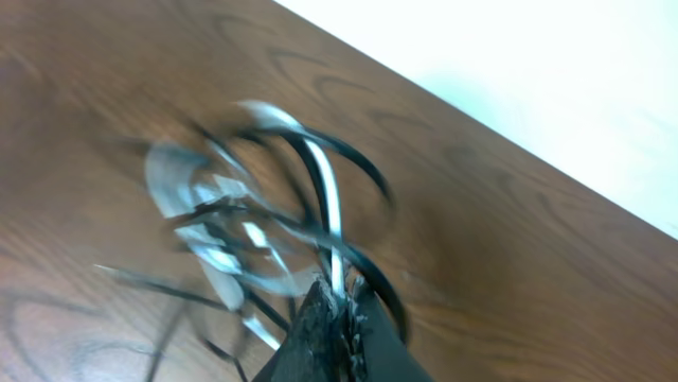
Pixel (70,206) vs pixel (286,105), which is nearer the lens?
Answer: Pixel (70,206).
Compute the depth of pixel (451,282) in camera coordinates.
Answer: 46.6 cm.
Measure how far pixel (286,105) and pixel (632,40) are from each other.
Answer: 44.1 cm.
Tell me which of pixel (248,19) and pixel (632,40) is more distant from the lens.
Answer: Pixel (248,19).
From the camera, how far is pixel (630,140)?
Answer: 48.1 cm.
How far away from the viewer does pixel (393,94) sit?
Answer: 57.8 cm.
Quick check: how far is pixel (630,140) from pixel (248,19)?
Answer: 61.6 cm.
